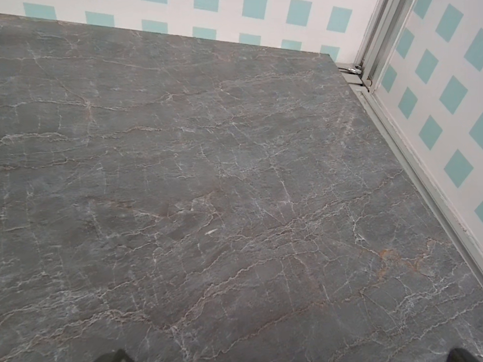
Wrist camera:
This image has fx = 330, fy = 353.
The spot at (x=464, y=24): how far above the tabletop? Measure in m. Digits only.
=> 0.103
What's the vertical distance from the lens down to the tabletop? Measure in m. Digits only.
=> 0.184
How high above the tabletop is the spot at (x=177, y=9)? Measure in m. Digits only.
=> 0.019
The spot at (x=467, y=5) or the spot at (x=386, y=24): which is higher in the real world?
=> spot at (x=467, y=5)
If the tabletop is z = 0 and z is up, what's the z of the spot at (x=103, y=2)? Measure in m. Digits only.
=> 0.015
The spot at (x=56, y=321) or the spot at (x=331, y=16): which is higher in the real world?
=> spot at (x=331, y=16)
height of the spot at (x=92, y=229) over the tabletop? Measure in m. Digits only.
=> 0.000
